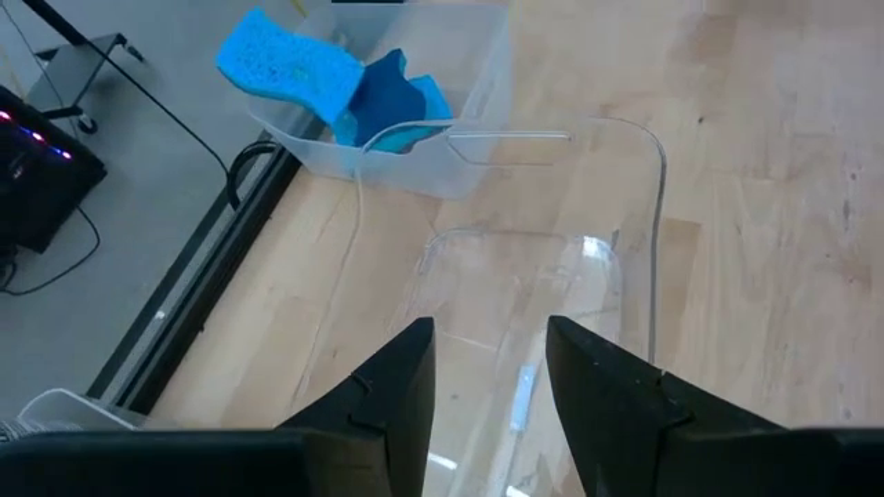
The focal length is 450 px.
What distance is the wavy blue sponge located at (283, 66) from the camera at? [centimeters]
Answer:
About 35.6 centimeters.
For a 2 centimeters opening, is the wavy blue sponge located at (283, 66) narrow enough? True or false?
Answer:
False.
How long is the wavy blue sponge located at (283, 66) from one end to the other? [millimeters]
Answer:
About 107 millimeters.
